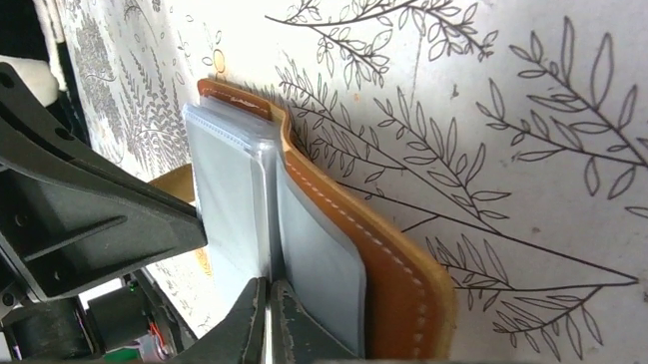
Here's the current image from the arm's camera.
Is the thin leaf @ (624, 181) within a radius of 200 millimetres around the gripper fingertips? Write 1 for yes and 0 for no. 1
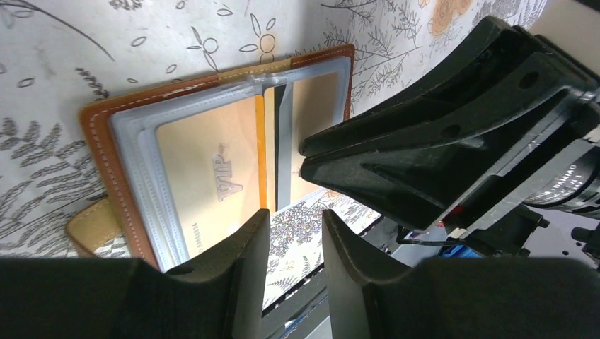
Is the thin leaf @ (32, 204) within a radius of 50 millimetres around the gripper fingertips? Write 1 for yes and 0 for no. 0
